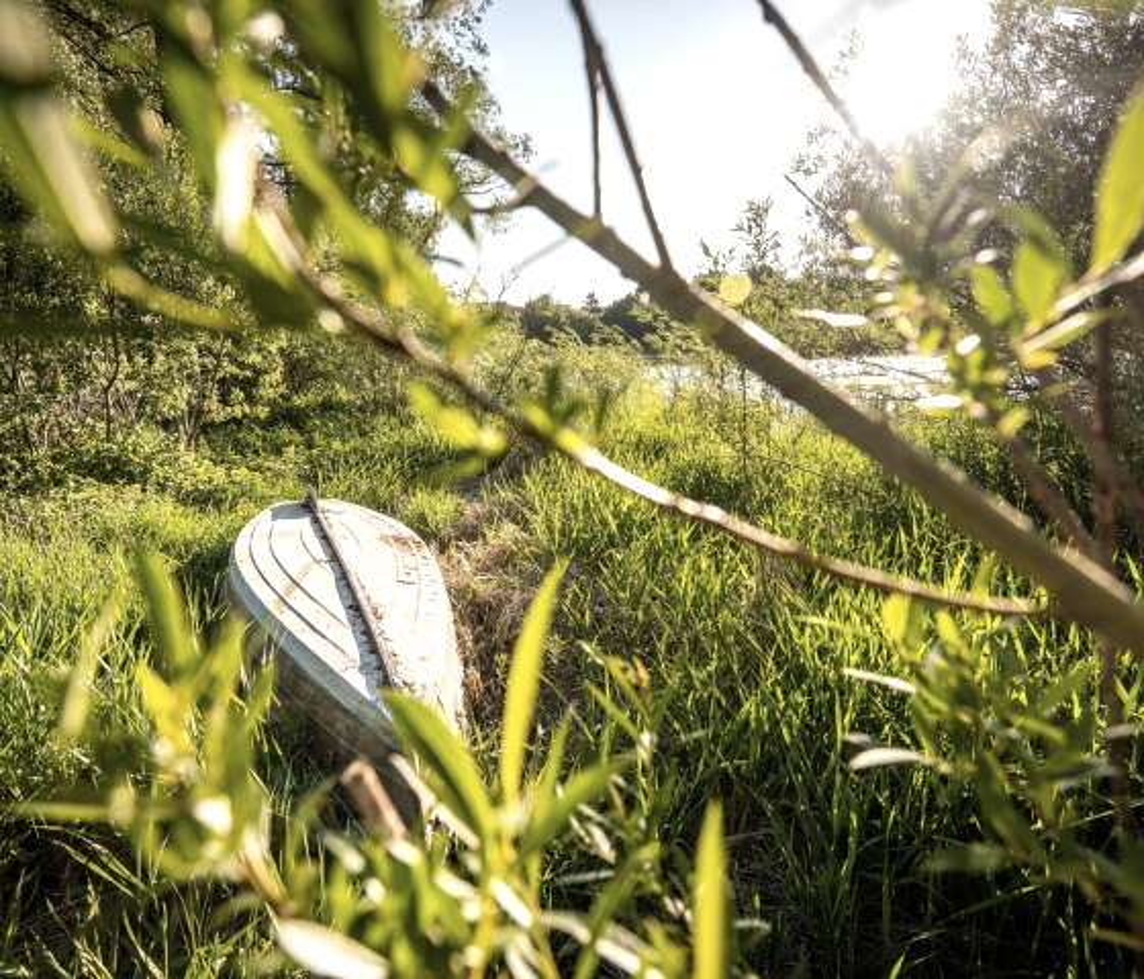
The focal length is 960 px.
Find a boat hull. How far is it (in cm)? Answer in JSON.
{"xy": [338, 628], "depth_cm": 457.6}
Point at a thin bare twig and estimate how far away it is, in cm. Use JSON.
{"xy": [595, 121], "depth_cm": 64.0}
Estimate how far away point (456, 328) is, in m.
0.544
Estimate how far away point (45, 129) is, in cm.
35.1
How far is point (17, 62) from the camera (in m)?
0.343
